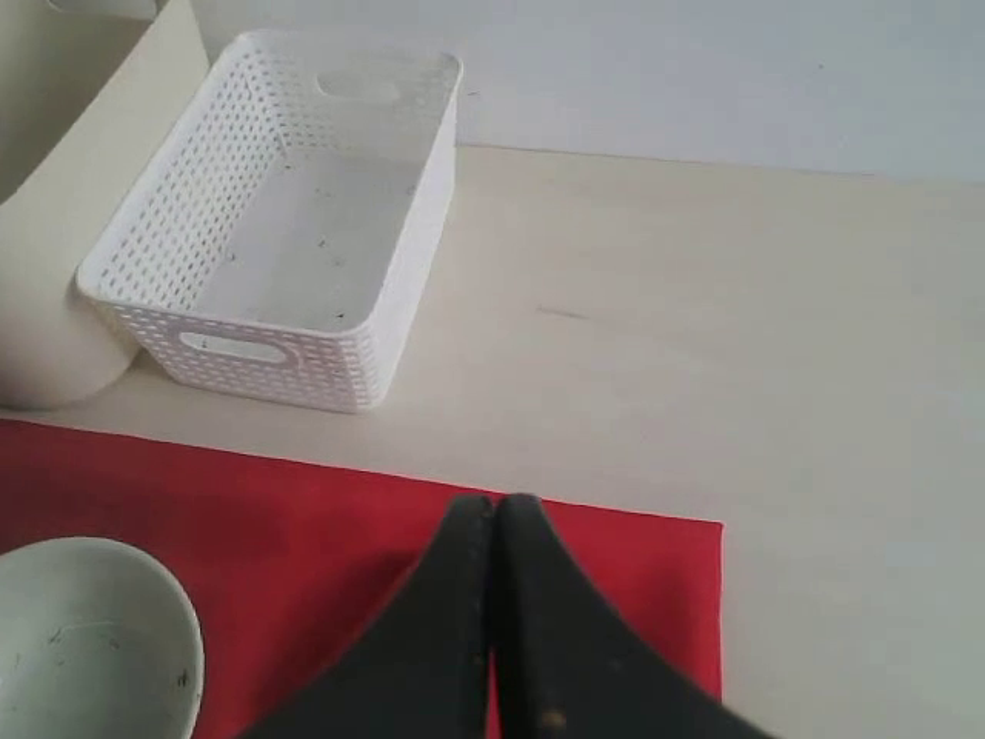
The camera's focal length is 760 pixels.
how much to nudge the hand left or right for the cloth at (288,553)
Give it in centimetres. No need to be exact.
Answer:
left by 9
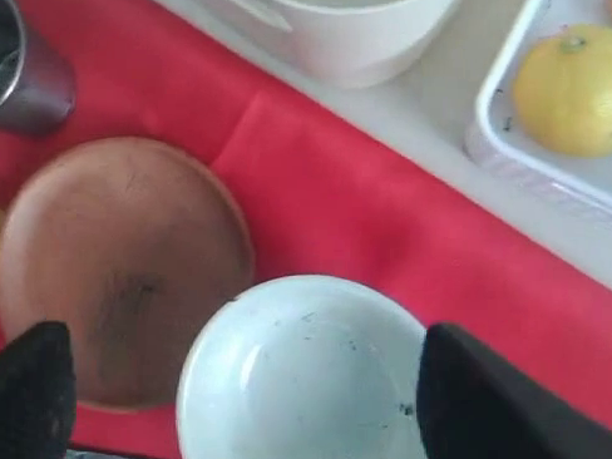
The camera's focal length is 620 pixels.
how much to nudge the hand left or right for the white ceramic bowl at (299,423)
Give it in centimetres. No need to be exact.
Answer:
right by 3
